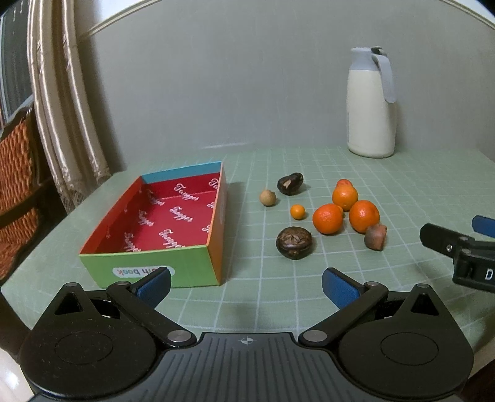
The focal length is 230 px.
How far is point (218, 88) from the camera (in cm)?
57.1
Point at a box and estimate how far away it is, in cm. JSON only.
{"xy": [169, 218], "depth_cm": 37.3}
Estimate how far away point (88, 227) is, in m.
0.39
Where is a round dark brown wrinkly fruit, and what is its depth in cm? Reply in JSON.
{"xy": [294, 240], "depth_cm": 25.6}
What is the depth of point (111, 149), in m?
0.70
